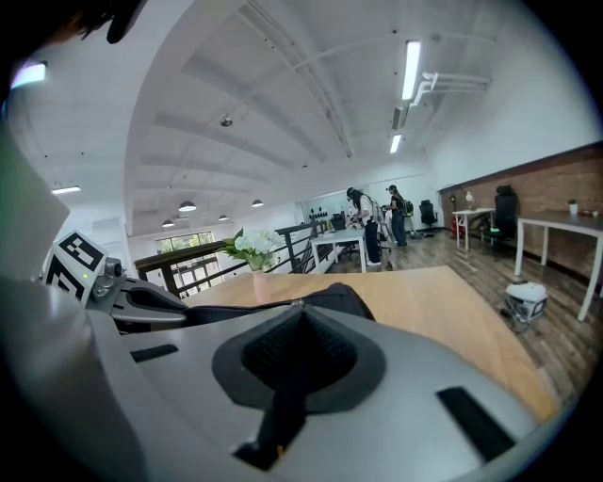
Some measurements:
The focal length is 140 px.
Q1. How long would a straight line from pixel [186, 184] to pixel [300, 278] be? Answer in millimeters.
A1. 5715 millimeters.

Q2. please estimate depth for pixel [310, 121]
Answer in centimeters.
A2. 300 centimeters.

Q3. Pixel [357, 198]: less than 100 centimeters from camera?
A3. No.

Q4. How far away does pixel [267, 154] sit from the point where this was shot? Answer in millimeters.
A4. 4286 millimeters.

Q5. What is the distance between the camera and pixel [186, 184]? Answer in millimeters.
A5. 4029 millimeters.

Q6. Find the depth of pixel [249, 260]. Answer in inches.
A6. 19 inches.

